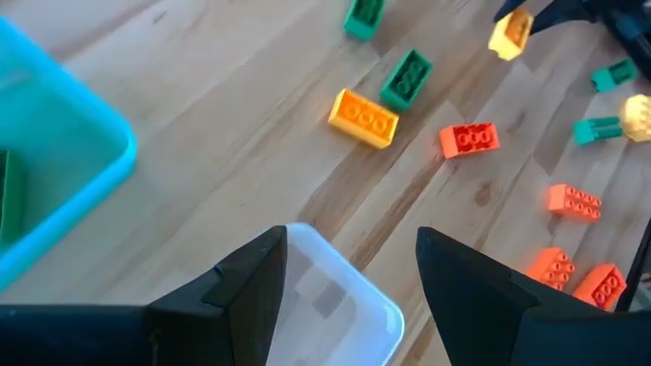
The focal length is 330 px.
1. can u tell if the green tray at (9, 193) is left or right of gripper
Left
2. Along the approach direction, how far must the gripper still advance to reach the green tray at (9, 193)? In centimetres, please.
11.4 centimetres
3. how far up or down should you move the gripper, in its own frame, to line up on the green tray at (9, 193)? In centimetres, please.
2.7 centimetres down
